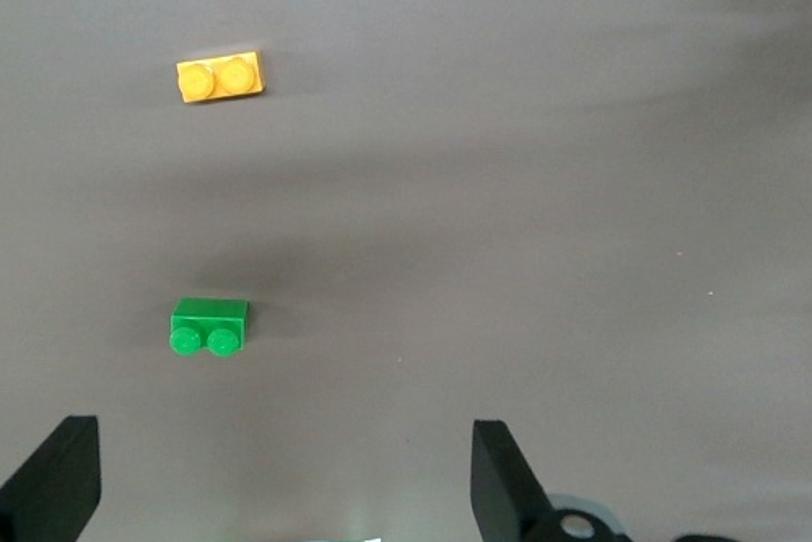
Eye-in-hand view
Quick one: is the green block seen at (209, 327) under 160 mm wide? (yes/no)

yes

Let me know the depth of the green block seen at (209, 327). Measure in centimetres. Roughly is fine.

approx. 54 cm

